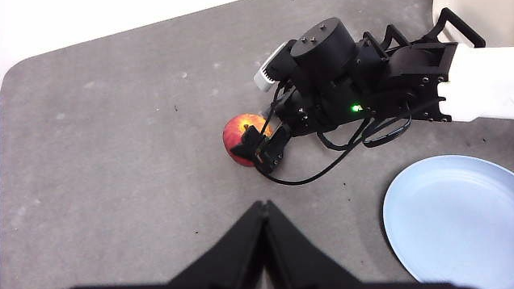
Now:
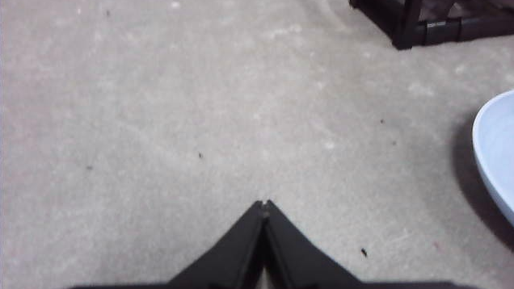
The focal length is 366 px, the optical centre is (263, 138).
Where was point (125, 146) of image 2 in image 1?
[209, 217]
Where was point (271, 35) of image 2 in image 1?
hidden
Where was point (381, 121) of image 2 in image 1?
[344, 184]
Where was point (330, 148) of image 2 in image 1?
[314, 207]
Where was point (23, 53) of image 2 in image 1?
[138, 154]
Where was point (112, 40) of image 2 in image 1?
[184, 135]
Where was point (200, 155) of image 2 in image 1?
hidden
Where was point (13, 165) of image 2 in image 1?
[160, 235]
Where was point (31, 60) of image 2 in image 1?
[144, 159]
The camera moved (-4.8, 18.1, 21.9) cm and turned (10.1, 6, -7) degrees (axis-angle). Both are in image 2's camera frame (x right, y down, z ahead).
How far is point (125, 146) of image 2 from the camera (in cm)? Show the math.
Same point in image 1: (209, 217)
Lens distortion: small
Corrected for the turn = (209, 217) rotated by (-10.1, -6, 7) degrees = (151, 280)
Disparity in y = 280 - 146 = 134 px
Pixels from centre = 280 - 138 = 142 px
Depth = (focal length * move down - pixels from centre * move ahead) / disparity = (366 * 18.1 - 142 * 21.9) / 134 = (6624.6 - 3109.8) / 134 = 3514.8 / 134 = 26.2 cm
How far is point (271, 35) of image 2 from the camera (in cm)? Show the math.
Same point in image 1: hidden, so can't triangulate
Estimated depth: about 39.4 cm
